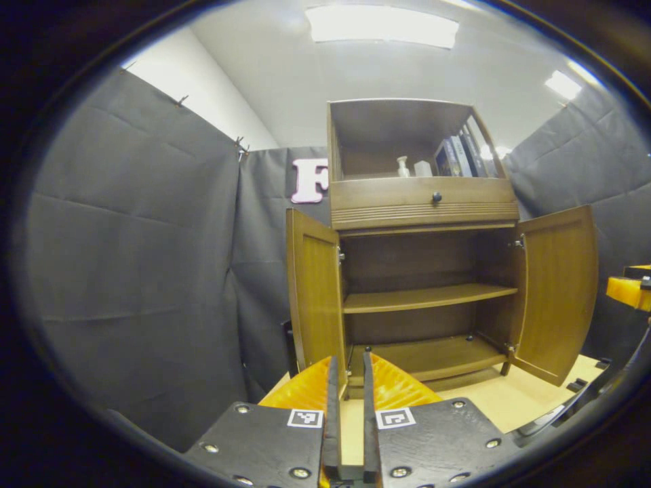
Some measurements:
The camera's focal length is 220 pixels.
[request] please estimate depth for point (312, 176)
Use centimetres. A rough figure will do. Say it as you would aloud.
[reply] one hundred twenty-one centimetres
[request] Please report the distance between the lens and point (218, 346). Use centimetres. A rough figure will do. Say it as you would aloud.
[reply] seventy-seven centimetres
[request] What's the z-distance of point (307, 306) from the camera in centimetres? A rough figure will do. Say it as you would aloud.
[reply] thirty-three centimetres
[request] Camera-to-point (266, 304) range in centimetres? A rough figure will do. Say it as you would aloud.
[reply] one hundred centimetres
